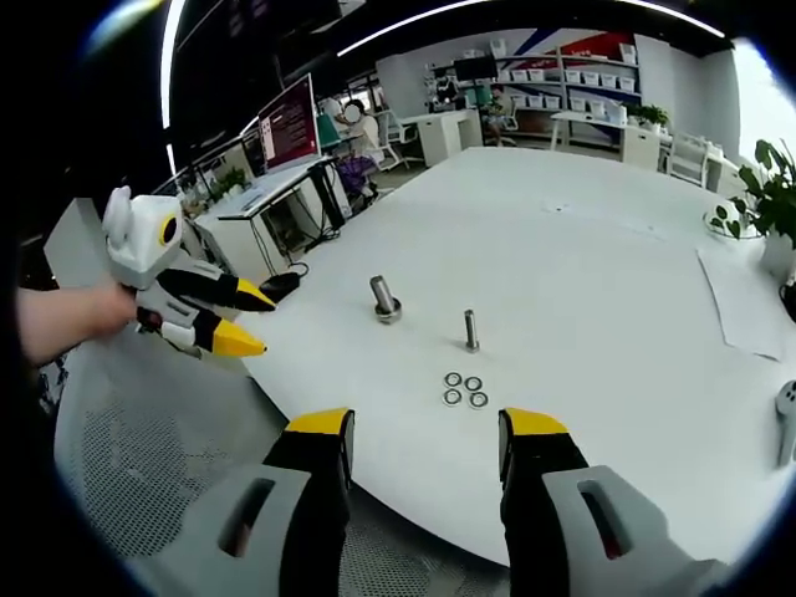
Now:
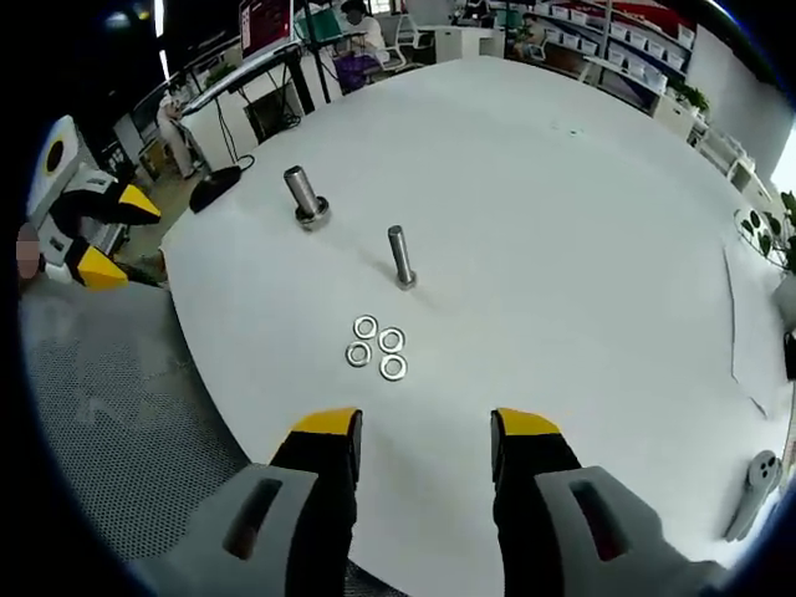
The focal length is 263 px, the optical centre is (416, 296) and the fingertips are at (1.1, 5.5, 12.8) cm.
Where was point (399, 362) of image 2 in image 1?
[482, 397]
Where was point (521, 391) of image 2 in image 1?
[576, 402]
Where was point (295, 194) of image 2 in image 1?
[377, 297]
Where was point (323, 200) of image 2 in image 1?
[397, 301]
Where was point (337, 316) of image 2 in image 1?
[428, 376]
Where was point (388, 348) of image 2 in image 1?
[472, 390]
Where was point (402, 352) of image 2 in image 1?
[482, 390]
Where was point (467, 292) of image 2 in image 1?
[515, 347]
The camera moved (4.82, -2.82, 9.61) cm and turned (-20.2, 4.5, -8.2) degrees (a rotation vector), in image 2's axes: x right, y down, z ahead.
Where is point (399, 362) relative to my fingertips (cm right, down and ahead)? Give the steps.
In image 1: (482, 397)
Lens distortion: too large to triangulate
Depth: about 17.8 cm
Right of the camera = (x - centre x) * depth / focal length = (399 - 416) * 17.8 / 263 = -1.2 cm
Down from the camera = (y - centre y) * depth / focal length = (362 - 296) * 17.8 / 263 = 4.5 cm
From the fingertips = (right, down, depth) - fingertips = (-1.2, 4.5, 17.8) - (1.1, 5.5, 12.8) = (-2.3, -1.0, 5.0) cm
Would closing now pinch that exact spot? no
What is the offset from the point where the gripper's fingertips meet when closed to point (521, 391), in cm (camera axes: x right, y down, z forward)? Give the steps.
In image 1: (576, 402)
Lens distortion: too large to triangulate
Depth: about 16.0 cm
Right of the camera: about 7.1 cm
Down from the camera: about 6.4 cm
From the fingertips = (right, down, depth) - fingertips = (7.1, 6.4, 16.0) - (1.1, 5.5, 12.8) = (6.0, 0.9, 3.2) cm
Would closing now pinch that exact spot? no
